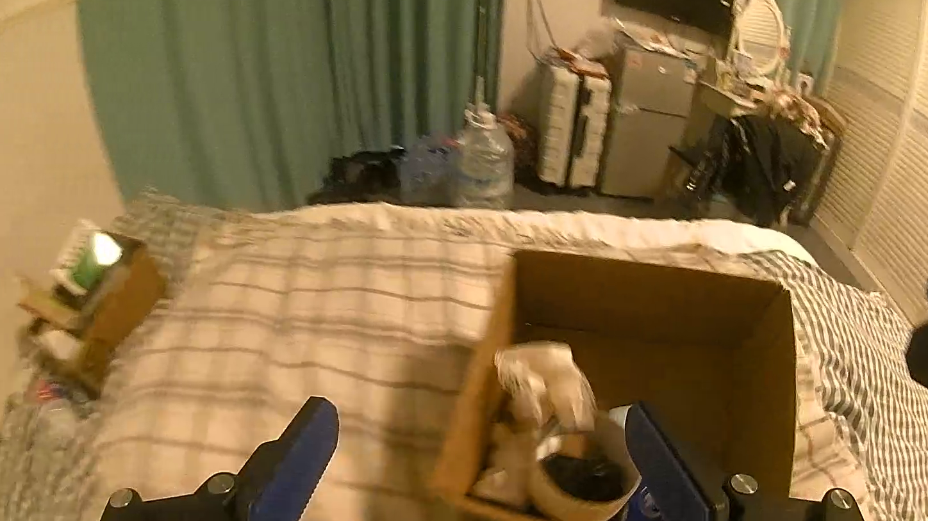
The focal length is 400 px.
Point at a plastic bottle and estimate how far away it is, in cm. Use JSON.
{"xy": [483, 182], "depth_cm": 163.6}
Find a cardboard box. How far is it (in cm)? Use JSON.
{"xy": [693, 344], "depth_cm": 32.7}
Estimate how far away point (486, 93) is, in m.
2.01
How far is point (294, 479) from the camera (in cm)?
7.9
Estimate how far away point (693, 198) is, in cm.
121.2
